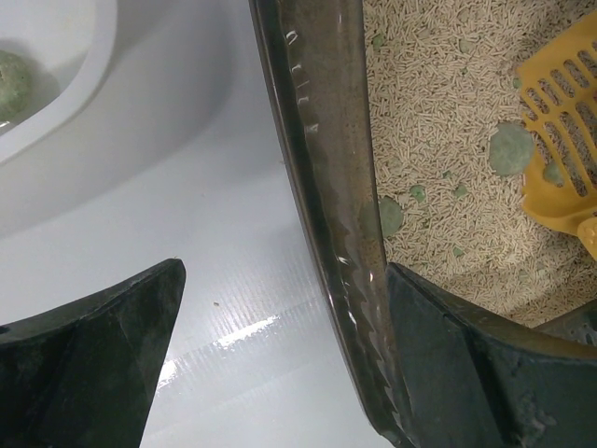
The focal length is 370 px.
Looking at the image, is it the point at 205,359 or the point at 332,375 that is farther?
the point at 332,375

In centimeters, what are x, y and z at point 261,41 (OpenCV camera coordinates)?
(-1.7, -8.7, 17.1)

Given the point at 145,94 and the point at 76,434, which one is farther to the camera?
the point at 145,94

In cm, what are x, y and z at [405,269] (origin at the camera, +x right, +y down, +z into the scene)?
(4.0, 1.6, 13.6)

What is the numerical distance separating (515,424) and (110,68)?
0.817 ft

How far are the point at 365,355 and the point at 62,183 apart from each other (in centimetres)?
20.9

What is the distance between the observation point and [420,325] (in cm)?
10.8

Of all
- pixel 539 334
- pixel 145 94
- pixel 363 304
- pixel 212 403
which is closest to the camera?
pixel 539 334

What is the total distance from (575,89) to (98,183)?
1.038 feet

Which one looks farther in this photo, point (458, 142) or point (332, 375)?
point (332, 375)

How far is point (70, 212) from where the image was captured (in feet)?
0.742

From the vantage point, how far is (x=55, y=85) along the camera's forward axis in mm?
211

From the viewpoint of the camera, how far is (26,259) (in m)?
0.226

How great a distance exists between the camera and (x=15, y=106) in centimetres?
20.3

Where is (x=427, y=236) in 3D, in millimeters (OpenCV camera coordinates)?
(94, 7, 262)

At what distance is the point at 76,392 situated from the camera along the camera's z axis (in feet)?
0.260

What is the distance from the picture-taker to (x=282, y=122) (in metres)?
0.180

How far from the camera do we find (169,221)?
0.239 meters

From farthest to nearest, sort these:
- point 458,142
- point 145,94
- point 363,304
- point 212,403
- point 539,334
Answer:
point 212,403
point 458,142
point 145,94
point 363,304
point 539,334

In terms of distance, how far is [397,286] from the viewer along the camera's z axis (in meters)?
0.130

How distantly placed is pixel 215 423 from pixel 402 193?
0.714 ft

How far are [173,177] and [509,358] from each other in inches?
8.42

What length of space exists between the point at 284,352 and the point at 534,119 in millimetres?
247
